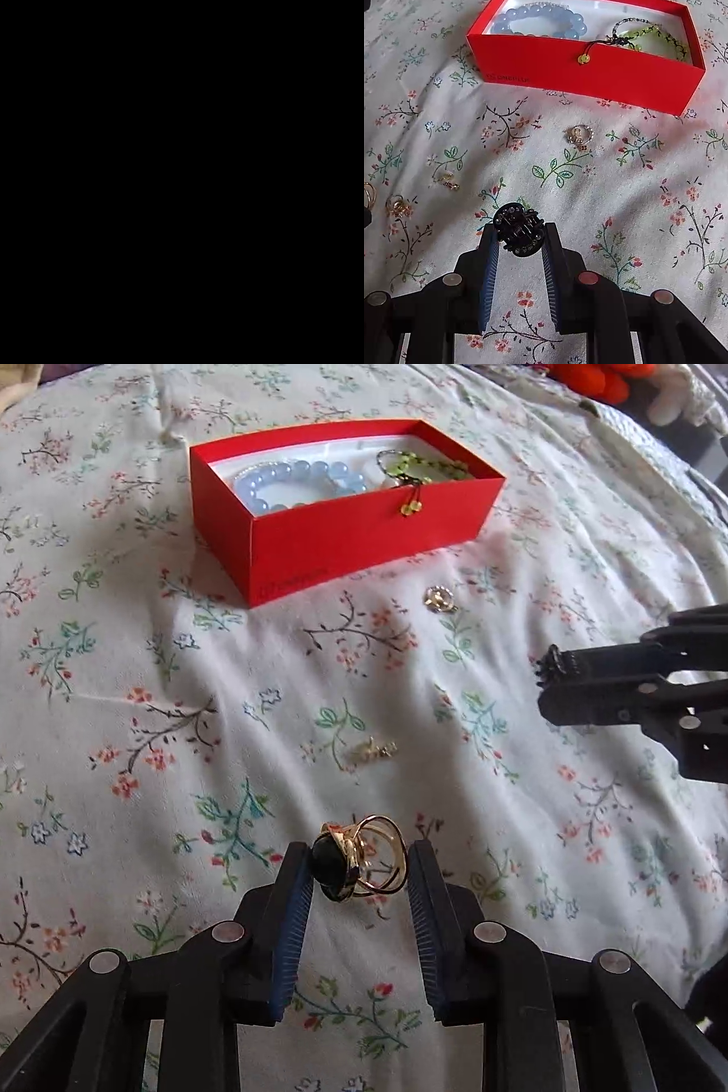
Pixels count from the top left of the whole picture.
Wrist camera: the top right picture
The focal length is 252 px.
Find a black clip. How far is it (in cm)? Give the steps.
Position in the image: (517, 228)
Endpoints: (505, 249), (532, 209)
Size in pixels = √((532 − 505)² + (249 − 209)²) = 48 px
True size ≈ 2.3 cm
Depth = focal length × true size ÷ size in pixels = 252 × 2.3 ÷ 48 = 12.1 cm
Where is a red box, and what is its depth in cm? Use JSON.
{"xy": [586, 75], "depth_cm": 17.7}
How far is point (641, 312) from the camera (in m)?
0.062
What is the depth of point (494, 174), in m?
0.180
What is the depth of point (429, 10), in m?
0.296
